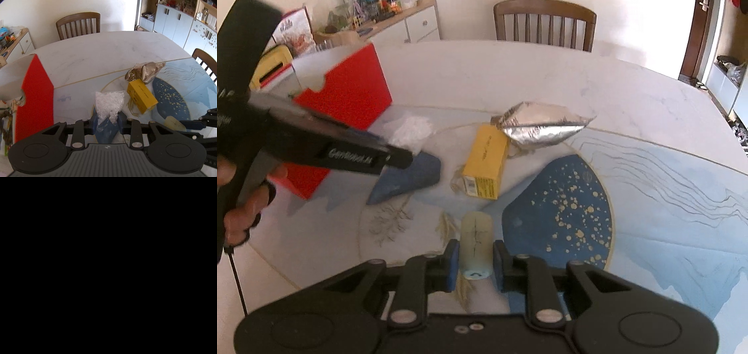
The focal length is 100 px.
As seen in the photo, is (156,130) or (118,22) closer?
(156,130)

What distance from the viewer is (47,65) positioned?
0.302 meters

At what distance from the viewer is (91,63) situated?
0.301 m

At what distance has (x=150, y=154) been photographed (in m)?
0.047

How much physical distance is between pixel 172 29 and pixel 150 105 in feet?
7.644

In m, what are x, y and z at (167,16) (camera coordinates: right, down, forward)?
(1.324, -1.605, 1.484)

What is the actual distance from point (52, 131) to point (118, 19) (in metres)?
1.313

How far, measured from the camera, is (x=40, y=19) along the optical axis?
2.169 feet

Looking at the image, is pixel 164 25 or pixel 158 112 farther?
pixel 164 25

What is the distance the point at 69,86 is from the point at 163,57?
348mm

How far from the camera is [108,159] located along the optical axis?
47 millimetres

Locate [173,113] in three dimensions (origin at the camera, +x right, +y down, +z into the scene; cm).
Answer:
(15.7, 5.4, 20.1)

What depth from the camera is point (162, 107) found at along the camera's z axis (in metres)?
0.212

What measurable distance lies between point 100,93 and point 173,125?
14.1cm

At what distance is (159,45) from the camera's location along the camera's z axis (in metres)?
0.397

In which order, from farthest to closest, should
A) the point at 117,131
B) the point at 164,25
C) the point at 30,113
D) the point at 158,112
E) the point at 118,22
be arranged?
1. the point at 164,25
2. the point at 118,22
3. the point at 158,112
4. the point at 117,131
5. the point at 30,113

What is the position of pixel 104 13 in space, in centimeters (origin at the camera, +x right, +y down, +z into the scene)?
(-3.5, -86.6, 89.8)

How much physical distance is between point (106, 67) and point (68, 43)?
244 millimetres

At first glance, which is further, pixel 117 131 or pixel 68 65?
pixel 68 65

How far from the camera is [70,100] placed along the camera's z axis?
0.732 ft

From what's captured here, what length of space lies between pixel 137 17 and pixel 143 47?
2.829 metres

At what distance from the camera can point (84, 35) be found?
17.02 inches

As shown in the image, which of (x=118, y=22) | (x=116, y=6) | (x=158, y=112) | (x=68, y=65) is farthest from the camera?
(x=118, y=22)
